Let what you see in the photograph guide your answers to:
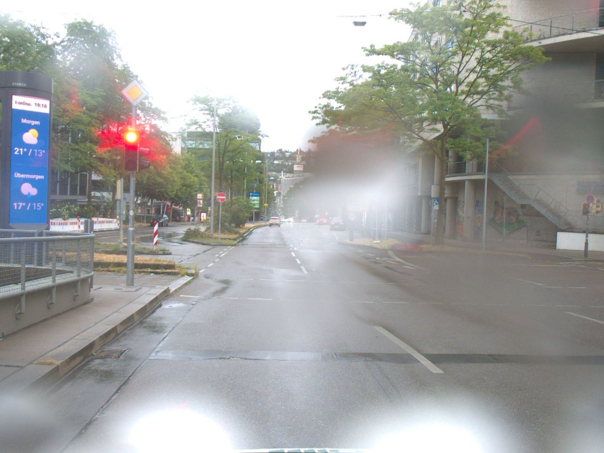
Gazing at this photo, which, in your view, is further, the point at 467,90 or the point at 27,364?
the point at 467,90

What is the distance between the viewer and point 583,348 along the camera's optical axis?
796 cm

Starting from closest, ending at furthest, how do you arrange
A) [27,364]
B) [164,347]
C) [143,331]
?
1. [27,364]
2. [164,347]
3. [143,331]

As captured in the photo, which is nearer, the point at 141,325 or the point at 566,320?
the point at 141,325

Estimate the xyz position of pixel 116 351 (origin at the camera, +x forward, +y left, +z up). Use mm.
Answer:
(7245, 2224, -1427)

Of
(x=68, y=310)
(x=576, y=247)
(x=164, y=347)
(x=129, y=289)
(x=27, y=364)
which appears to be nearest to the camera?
(x=27, y=364)

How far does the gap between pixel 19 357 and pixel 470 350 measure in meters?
5.25

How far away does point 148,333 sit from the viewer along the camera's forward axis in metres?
8.44

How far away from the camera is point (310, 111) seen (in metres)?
46.4

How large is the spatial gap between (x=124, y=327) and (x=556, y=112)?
38753 millimetres

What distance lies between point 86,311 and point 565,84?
40.9 meters

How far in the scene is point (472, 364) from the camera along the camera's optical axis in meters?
6.99

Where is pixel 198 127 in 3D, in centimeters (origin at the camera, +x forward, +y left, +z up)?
(4898, 833, 765)

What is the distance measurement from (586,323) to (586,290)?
6.18 m

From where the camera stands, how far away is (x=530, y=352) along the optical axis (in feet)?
25.2

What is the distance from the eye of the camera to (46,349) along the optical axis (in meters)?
6.54

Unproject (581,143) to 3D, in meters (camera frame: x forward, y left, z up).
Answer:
(50.02, -22.62, 6.44)

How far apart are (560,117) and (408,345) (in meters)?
39.1

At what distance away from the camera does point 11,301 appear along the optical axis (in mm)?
7025

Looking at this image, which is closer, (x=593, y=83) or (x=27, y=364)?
(x=27, y=364)

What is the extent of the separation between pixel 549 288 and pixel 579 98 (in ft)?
101

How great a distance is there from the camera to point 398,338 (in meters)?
8.43

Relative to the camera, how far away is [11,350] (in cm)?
642
